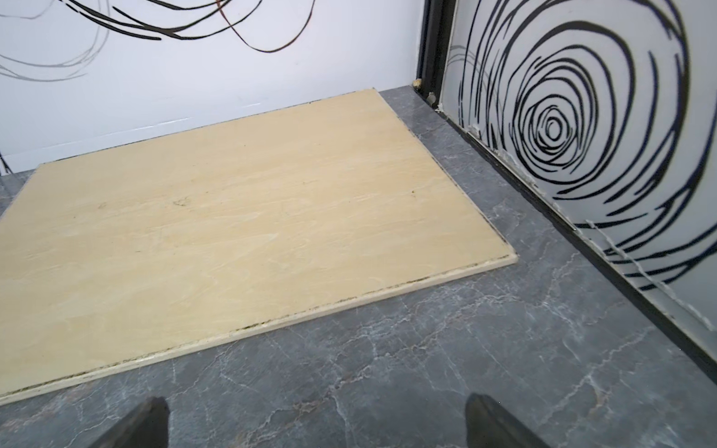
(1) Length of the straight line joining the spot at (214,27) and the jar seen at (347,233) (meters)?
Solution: This image doesn't seem to have a jar in it.
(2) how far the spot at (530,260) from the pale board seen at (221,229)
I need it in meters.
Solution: About 0.245 meters
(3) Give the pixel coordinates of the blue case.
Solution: This photo doesn't show any blue case.
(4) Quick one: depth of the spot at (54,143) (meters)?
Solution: About 0.380 meters
